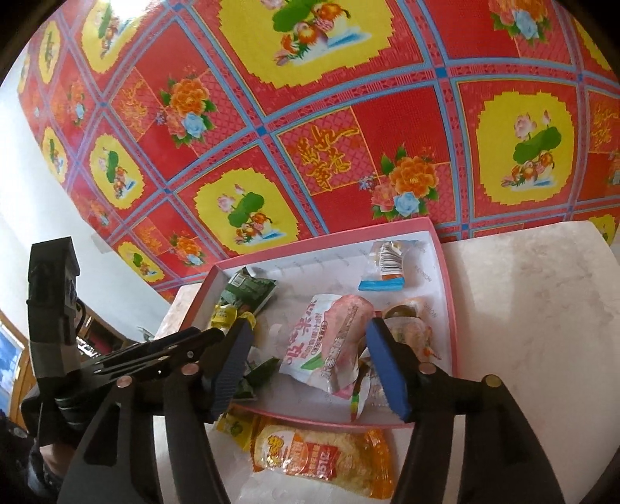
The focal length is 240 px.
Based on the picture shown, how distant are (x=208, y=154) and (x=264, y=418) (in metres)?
0.237

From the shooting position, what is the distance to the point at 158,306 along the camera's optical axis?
0.552 m

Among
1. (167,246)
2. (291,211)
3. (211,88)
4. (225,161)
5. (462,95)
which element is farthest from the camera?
(167,246)

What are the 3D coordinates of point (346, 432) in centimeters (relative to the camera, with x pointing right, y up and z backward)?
(2.3, -11.2, -12.3)

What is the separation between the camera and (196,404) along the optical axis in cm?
5.9

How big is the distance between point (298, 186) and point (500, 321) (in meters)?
0.208

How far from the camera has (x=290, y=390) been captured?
0.583 feet

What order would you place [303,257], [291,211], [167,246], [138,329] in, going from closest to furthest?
[291,211], [303,257], [167,246], [138,329]

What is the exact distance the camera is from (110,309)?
875 mm

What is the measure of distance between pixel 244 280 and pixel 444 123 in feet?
0.802

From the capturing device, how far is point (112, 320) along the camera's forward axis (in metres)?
1.084

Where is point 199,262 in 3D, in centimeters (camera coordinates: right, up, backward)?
(-17.0, -0.5, -33.6)

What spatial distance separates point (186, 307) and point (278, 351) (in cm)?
21.1

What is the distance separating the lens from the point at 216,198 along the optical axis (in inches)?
9.41

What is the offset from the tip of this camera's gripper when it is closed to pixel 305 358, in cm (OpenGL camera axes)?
(-0.4, -3.2, -2.7)

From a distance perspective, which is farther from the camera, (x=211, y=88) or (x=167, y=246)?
(x=167, y=246)

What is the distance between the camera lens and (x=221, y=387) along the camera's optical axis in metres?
0.071

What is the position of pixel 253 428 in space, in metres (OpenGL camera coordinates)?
(-0.045, -0.132, -0.148)

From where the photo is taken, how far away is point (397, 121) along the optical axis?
0.148m

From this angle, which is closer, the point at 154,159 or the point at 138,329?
the point at 154,159

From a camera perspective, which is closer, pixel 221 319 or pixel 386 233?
pixel 386 233

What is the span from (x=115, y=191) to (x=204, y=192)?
0.560ft

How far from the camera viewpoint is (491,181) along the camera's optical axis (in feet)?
0.512

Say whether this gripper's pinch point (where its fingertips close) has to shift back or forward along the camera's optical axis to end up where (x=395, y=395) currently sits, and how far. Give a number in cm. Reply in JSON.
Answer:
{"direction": "back", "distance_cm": 5.9}

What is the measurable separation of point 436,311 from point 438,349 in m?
0.033

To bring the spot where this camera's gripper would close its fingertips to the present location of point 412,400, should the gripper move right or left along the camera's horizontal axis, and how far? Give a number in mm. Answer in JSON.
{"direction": "right", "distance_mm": 31}

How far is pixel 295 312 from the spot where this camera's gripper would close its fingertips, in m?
0.108
